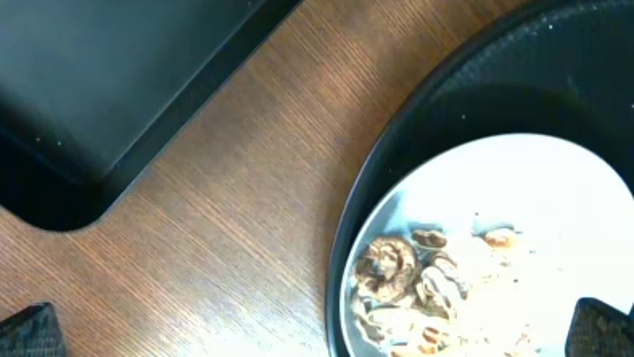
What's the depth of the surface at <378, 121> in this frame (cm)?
Looks like 28.5 centimetres.

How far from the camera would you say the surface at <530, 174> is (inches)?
The surface at <530, 174> sits about 11.7 inches away.

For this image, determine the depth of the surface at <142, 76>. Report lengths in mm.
Approximately 256 millimetres.

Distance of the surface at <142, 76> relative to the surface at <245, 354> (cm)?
17.5 centimetres

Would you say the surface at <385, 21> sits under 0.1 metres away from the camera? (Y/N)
N

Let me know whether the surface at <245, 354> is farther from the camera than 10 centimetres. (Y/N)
Y

